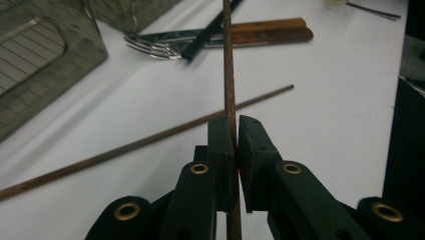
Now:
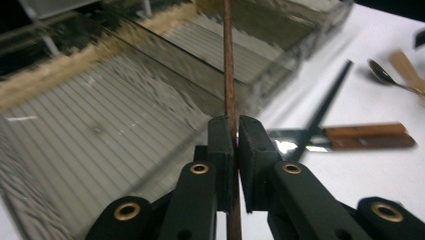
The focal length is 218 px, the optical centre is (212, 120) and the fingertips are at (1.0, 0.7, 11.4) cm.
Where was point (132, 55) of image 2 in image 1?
out of view
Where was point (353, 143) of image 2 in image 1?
[254, 37]
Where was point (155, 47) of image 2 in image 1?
out of view
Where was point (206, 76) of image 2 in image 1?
out of view
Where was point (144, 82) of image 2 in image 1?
out of view
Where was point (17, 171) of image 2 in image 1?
out of view
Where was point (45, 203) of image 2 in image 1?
out of view
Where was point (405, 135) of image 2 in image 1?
[305, 29]
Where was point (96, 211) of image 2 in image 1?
out of view
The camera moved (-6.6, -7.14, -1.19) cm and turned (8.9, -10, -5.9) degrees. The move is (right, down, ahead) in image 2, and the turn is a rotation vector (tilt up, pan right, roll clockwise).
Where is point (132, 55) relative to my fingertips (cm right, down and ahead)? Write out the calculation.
Same point in image 1: out of view, so can't triangulate
Depth by eye ≈ 24.8 cm
Right of the camera = (x − centre x) × depth / focal length = (132 − 212) × 24.8 / 218 = -9.1 cm
Down from the camera = (y − centre y) × depth / focal length = (55 − 120) × 24.8 / 218 = -7.4 cm
Offset = (right, down, depth) − fingertips = (-9.1, -7.4, 24.8) − (1.0, 0.7, 11.4) = (-10.1, -8.1, 13.4) cm
Would closing now pinch that exact spot? no
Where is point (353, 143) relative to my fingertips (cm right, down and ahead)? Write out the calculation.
Same point in image 1: (254, 37)
Lens distortion: small
Corrected for the turn = (254, 37) rotated by (-8.9, 10, 5.9) degrees = (299, 77)
Shift in y = 77 − 143 = -66 px
Pixels from centre = 77 − 120 = -43 px
Depth = (focal length × move down − pixels from centre × move ahead) / shift = (218 × (-7.14) − (-43) × (-1.19)) / (-66) = (-1556.52 − 51.17) / (-66) = -1607.69 / (-66) = 24.4 cm
Right of the camera ≈ 15.9 cm
Down from the camera ≈ 2.7 cm
Offset = (right, down, depth) − fingertips = (15.9, 2.7, 24.4) − (1.0, 0.7, 11.4) = (14.9, 2.0, 13.0) cm
Would closing now pinch that exact spot? no
